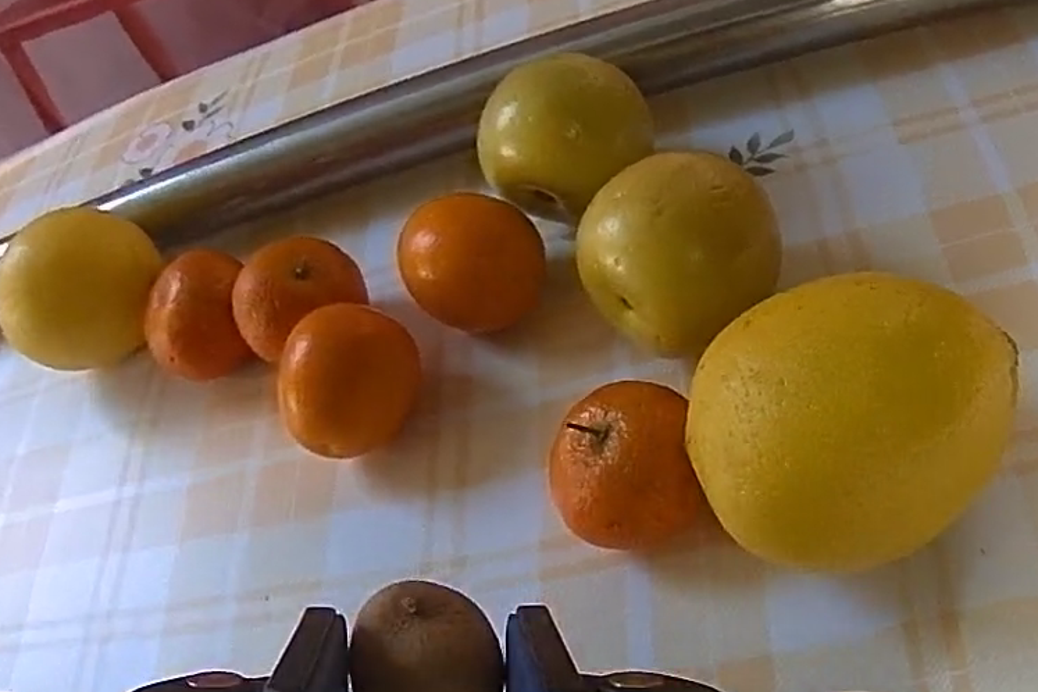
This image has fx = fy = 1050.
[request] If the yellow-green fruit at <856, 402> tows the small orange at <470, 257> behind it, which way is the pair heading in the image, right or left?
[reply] right
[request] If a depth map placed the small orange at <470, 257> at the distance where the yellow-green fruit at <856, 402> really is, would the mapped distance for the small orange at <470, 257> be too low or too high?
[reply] too low
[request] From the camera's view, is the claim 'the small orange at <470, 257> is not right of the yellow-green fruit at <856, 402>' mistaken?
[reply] no
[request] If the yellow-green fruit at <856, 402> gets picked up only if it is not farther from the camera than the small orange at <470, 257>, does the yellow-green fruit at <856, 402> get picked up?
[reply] yes
